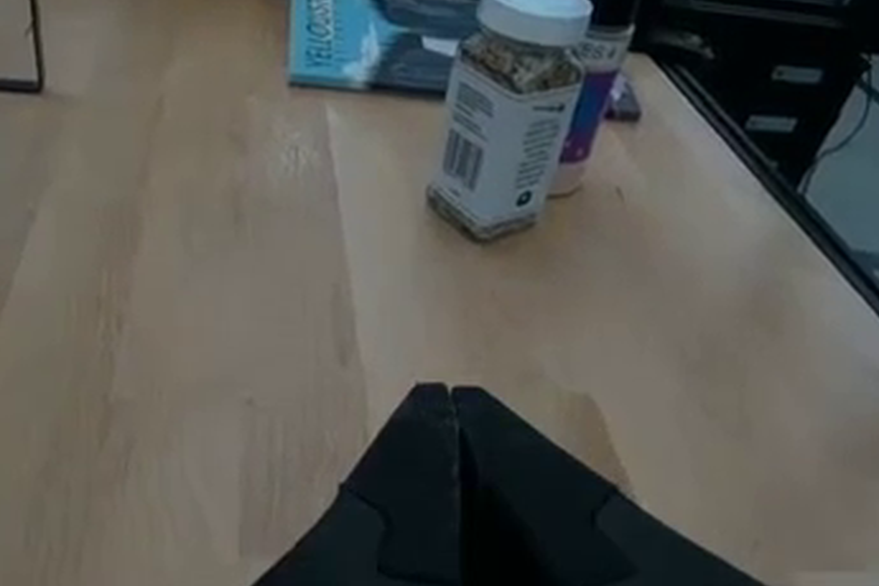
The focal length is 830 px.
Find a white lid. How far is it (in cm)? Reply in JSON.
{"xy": [538, 11], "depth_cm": 32.0}
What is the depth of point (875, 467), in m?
0.301
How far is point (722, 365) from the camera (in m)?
0.335
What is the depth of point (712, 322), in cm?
35.6
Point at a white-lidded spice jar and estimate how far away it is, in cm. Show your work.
Location: (515, 72)
Edge pixels: (449, 92), (566, 125)
Apparent span = √((566 − 449)² + (125 − 92)²) = 122 px
True span ≈ 5.2 cm
Depth = focal length × true span / apparent span = 830 × 5.2 / 122 = 35.4 cm
